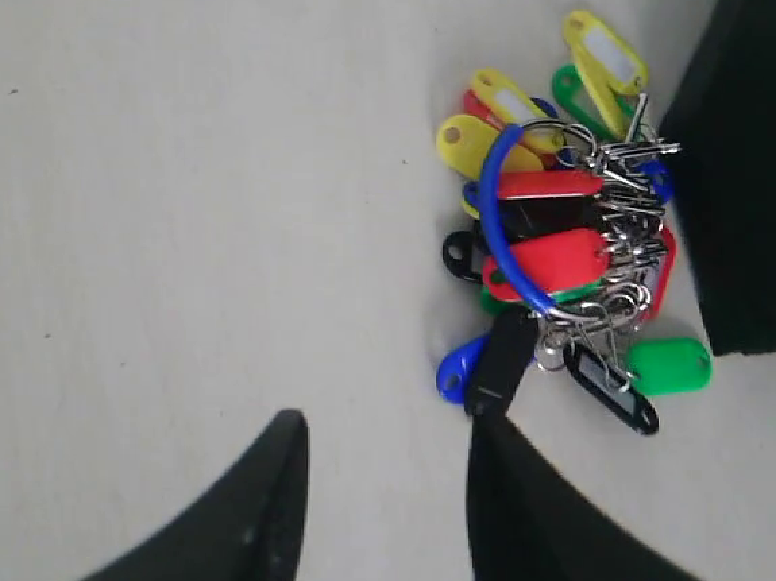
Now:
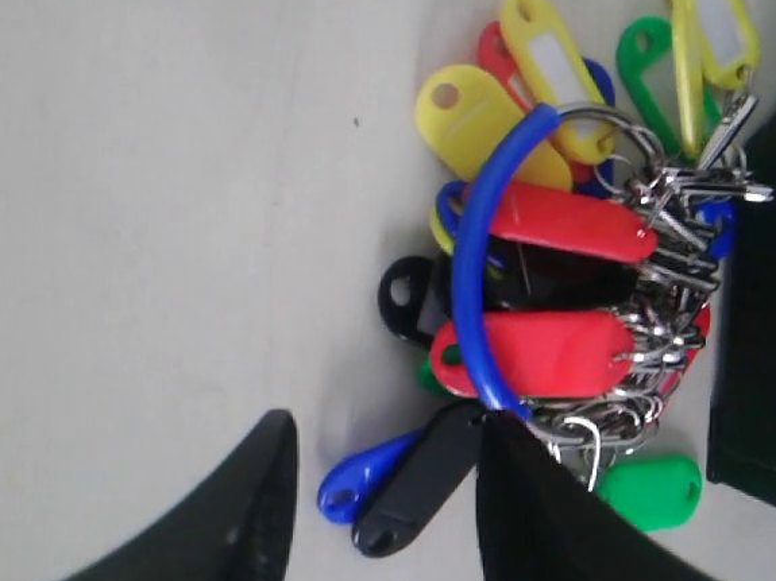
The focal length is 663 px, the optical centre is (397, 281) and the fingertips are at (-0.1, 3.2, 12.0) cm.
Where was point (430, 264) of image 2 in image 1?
[469, 233]
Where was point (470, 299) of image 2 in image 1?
[497, 236]
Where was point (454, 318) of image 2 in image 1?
[491, 252]
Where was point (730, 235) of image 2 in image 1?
[669, 185]
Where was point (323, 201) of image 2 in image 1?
[395, 207]
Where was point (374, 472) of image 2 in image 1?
[467, 362]
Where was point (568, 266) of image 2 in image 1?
[553, 210]
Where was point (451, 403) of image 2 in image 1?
[503, 311]
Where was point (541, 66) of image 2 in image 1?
[504, 106]
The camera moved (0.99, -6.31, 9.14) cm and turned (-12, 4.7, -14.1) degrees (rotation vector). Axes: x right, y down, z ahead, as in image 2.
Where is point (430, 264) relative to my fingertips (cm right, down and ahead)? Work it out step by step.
Match in image 1: (469, 233)
Lens distortion: small
With the camera's turn undone = (469, 233) rotated by (12, -4.7, 14.1) degrees = (443, 104)
Shift in y = 104 - 264 = -160 px
Pixels from centre = 104 - 281 = -177 px
Depth = (focal length × move down - pixels from centre × move ahead) / shift = (663 × (-6.31) - (-177) × 9.14) / (-160) = (-4183.53 - (-1617.78)) / (-160) = -2565.75 / (-160) = 16.0 cm
Right of the camera = (x - centre x) × depth / focal length = (430 - 397) × 16.0 / 663 = 0.8 cm
Down from the camera = (y - centre y) × depth / focal length = (264 - 281) × 16.0 / 663 = -0.4 cm
From the fingertips = (right, down, depth) - fingertips = (0.8, -0.4, 16.0) - (-0.1, 3.2, 12.0) = (0.9, -3.6, 4.0) cm
If I closed now, would that point be between the fingertips? no
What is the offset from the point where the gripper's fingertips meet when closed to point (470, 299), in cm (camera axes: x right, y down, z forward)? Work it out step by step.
Match in image 1: (497, 236)
Lens distortion: small
With the camera's turn undone = (497, 236) rotated by (12, -4.7, 14.1) degrees = (470, 115)
Shift in y = 115 - 299 = -184 px
Pixels from centre = 115 - 281 = -166 px
Depth = (focal length × move down - pixels from centre × move ahead) / shift = (663 × (-6.31) - (-166) × 9.14) / (-184) = (-4183.53 - (-1517.24)) / (-184) = -2666.29 / (-184) = 14.5 cm
Right of the camera = (x - centre x) × depth / focal length = (470 - 397) × 14.5 / 663 = 1.6 cm
Down from the camera = (y - centre y) × depth / focal length = (299 - 281) × 14.5 / 663 = 0.4 cm
From the fingertips = (right, down, depth) - fingertips = (1.6, 0.4, 14.5) - (-0.1, 3.2, 12.0) = (1.7, -2.8, 2.5) cm
If I closed now, would that point be between the fingertips? no
